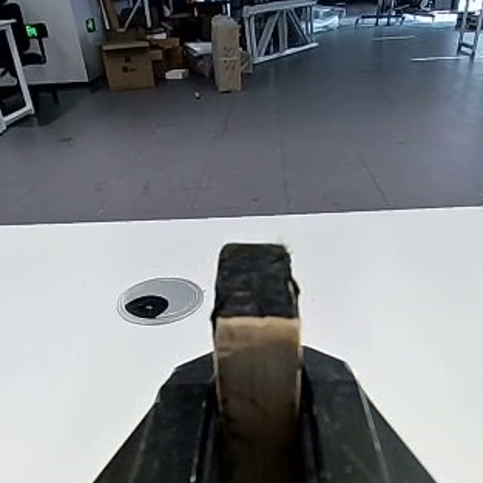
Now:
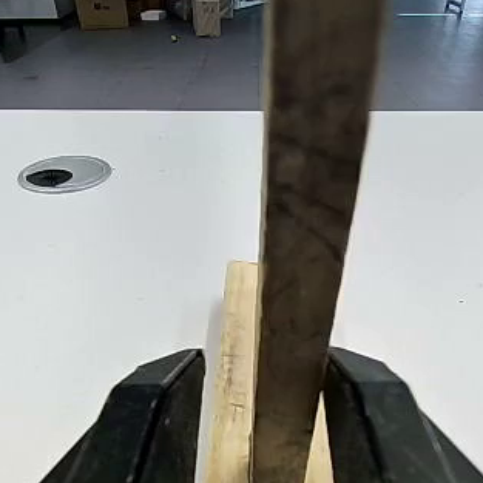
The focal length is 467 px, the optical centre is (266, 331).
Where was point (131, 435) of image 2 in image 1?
on the gripper
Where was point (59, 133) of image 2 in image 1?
[143, 250]
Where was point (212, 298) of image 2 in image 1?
hidden
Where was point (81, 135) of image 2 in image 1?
[163, 251]
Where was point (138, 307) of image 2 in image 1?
hidden
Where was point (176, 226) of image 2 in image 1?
hidden
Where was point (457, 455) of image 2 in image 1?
on the gripper
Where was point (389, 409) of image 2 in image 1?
on the gripper
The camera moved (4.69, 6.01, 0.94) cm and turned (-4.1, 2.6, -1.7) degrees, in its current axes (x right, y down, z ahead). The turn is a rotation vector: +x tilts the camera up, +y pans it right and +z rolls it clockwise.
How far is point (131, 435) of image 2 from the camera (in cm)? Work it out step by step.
In image 1: it moves with the camera, so can't triangulate
Depth by eye: about 6.7 cm
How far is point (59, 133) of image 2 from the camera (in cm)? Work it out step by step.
In image 1: (143, 250)
Lens distortion: small
Without the rotation = (143, 250) rotated by (4.1, -2.6, 1.7) degrees = (121, 210)
Disparity in y = 210 - 133 = 77 px
Pixels from centre = 210 - 331 = -121 px
Depth = (focal length * move down - pixels from centre * move ahead) / disparity = (467 * 6.01 - (-121) * 0.94) / 77 = (2806.67 - (-113.74)) / 77 = 2920.41 / 77 = 37.9 cm
